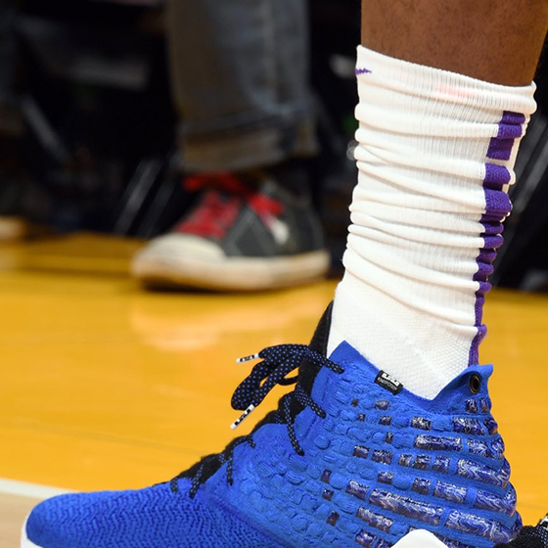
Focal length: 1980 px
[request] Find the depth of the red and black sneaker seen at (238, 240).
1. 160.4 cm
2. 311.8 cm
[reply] 2
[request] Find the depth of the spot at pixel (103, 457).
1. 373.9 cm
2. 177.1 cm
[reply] 2
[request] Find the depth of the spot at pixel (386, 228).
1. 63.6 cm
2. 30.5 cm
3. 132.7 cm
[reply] 3
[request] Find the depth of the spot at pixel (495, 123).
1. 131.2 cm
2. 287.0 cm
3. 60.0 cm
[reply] 1
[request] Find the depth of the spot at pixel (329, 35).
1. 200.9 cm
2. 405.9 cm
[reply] 2
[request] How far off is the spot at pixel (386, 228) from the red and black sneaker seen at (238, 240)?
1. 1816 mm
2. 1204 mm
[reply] 1
